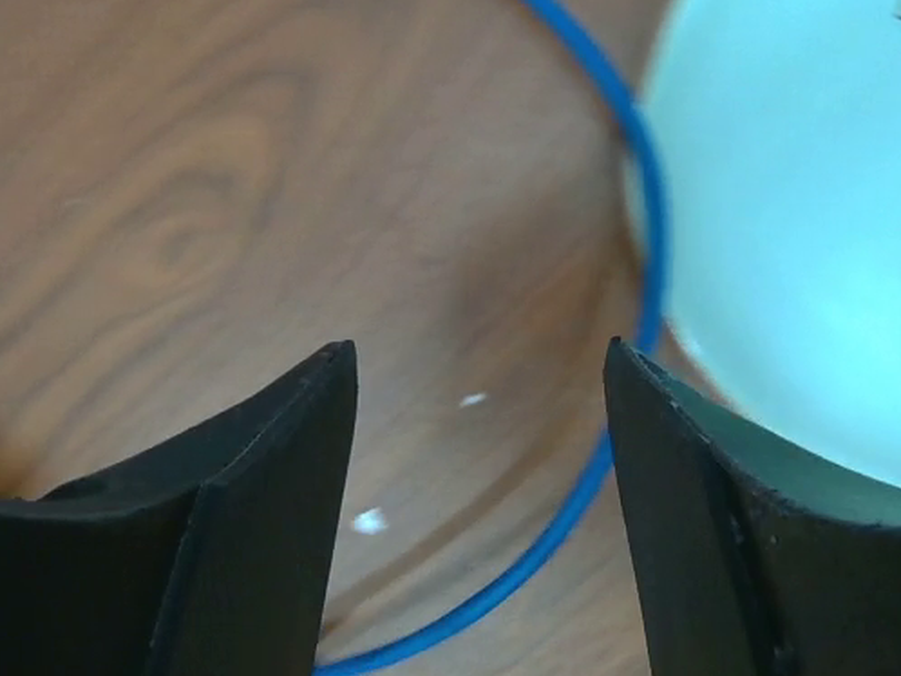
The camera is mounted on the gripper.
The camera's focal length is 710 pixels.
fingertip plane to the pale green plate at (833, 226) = 0.060 m
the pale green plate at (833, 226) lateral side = right
